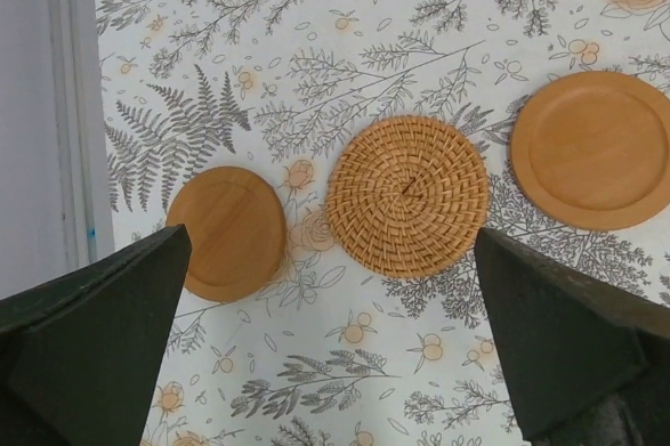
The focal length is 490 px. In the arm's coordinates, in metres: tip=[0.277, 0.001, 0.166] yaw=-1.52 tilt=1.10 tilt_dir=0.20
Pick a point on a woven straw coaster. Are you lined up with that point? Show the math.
Woven straw coaster: pixel (406, 203)
Where the gripper would land if lowered straight down: (406, 258)
Gap right in the image ≈ 0.002 m
Gap up in the image ≈ 0.033 m
Image right, in the arm's axes = (cos(yaw), sin(yaw)) = (cos(-1.52), sin(-1.52)) = (0.051, -0.999)
Image up, in the arm's axes = (-sin(yaw), cos(yaw)) = (0.999, 0.051)
Move = gap right × image right + gap up × image up = 0.002 × (0.051, -0.999) + 0.033 × (0.999, 0.051) = (0.033, 0.000) m
New position = tip + move = (0.277, 0.001) + (0.033, 0.000) = (0.310, 0.001) m
Distance to move = √(0.033² + 0.000²) = 0.033 m
Lined up (within 0.02 m)? 0.033 ≥ 0.02, so no
